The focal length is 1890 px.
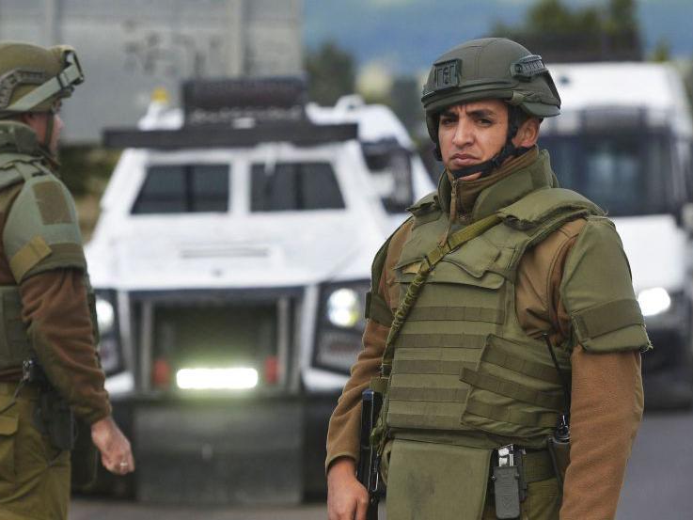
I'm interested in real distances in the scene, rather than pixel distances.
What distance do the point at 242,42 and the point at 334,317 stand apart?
30.2 feet

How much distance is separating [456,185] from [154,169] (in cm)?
721

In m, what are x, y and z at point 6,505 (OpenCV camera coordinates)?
(-0.92, 0.66, 5.09)

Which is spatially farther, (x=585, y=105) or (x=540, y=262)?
(x=585, y=105)

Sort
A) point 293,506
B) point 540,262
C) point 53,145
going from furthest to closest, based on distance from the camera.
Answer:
point 293,506 → point 53,145 → point 540,262

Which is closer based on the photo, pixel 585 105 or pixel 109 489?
pixel 109 489

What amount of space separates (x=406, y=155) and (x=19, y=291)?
6400mm

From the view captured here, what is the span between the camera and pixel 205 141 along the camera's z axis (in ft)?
35.8

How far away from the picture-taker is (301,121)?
10825 mm

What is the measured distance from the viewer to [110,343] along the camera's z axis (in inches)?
387

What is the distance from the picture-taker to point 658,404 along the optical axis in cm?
1560

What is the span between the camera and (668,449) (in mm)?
13137

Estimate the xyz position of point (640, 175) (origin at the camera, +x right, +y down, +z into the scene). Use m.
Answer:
(2.40, -0.69, 15.45)

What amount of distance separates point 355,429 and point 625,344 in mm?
753

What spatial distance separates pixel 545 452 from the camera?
3987mm

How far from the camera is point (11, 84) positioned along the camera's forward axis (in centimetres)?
541

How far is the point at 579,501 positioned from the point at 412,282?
62cm

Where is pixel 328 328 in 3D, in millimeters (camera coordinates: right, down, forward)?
(-92, 353, 9719)

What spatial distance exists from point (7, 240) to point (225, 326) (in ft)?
15.6

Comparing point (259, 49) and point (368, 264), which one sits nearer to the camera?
point (368, 264)

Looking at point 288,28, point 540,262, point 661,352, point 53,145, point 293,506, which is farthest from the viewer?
point 288,28

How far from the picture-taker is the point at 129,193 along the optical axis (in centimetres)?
1117

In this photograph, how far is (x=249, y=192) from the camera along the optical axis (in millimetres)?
11023
